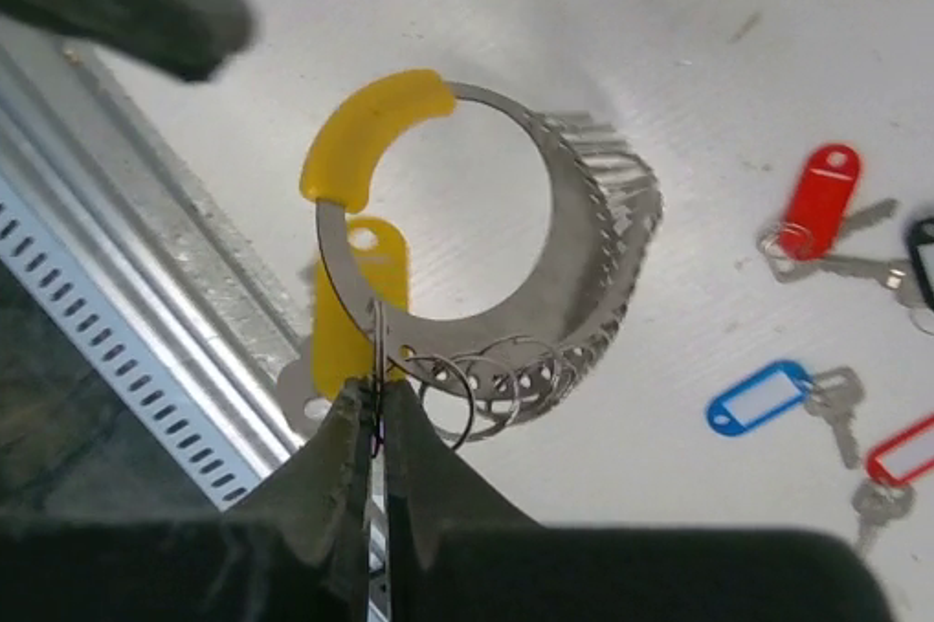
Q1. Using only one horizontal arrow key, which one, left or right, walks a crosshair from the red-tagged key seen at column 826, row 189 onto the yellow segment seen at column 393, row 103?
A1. Left

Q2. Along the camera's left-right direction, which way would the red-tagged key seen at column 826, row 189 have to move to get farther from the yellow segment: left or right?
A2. Right

